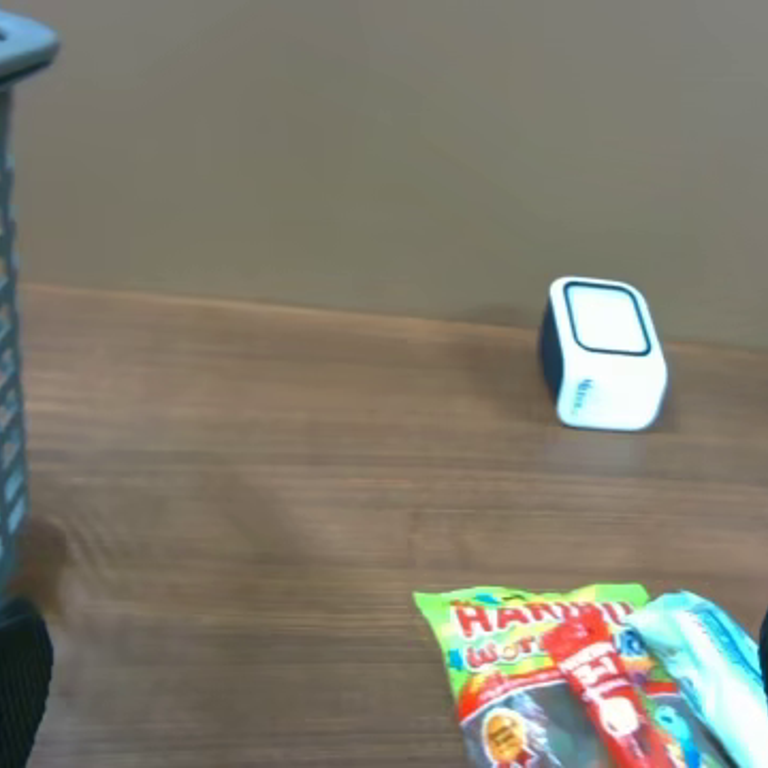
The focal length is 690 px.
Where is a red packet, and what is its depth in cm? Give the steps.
Position in the image: (581, 649)
Opposite edges: (587, 710), (633, 687)
Apparent size = √((633 − 587)² + (710 − 687)²) = 51 px
Real size ≈ 2.5 cm
Distance from the camera = focal length × real size / apparent size = 690 × 2.5 / 51 = 33.8 cm
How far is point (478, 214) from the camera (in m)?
0.652
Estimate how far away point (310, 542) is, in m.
0.443
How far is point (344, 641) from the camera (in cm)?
38.7
